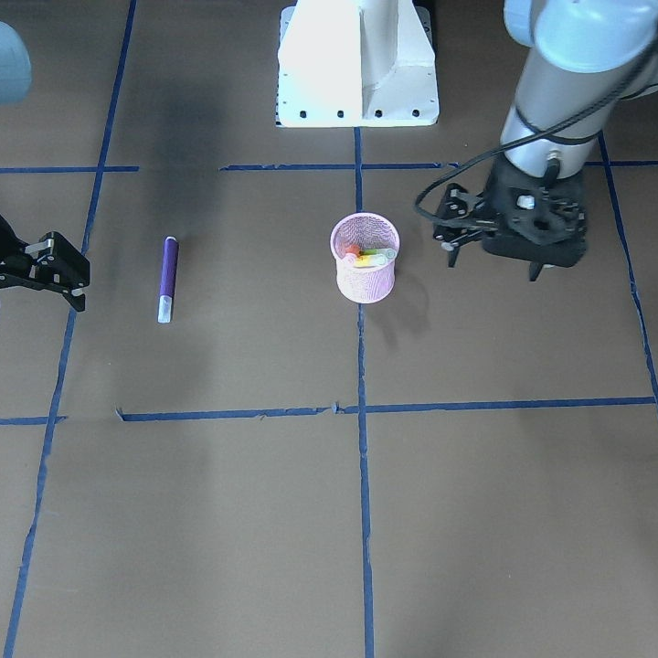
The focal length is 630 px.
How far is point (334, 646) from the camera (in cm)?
71.9
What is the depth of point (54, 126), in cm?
100.1
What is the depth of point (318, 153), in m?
1.003
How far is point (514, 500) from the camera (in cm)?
79.3
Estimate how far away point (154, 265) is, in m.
0.907
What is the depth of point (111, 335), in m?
0.857
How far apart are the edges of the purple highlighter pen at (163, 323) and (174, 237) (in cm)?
13.0
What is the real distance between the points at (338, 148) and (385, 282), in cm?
26.6
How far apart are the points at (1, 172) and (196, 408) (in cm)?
50.6
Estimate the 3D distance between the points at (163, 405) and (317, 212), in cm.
36.0
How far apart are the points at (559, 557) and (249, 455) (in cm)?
40.6
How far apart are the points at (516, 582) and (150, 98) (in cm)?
91.8
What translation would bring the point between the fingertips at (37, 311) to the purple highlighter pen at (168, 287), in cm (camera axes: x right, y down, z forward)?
6.0, -4.1, 21.2
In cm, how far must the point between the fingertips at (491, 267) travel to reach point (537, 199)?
15.4
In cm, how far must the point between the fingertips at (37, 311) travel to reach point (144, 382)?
19.6
